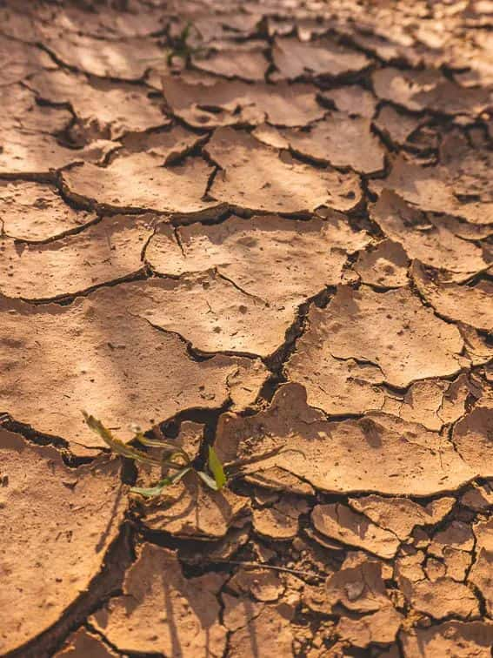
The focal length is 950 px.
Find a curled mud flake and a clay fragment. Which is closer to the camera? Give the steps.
Curled mud flake: pixel (346, 446), depth ≈ 57.6 cm
Clay fragment: pixel (275, 178), depth ≈ 73.9 cm
Depths: 57.6 < 73.9
Closer: curled mud flake
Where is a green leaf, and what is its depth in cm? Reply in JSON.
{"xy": [160, 484], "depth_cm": 53.2}
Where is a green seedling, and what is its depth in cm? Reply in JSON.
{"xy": [166, 460], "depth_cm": 54.9}
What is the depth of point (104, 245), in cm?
66.7
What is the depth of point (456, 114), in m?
0.830
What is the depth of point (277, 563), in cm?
52.6
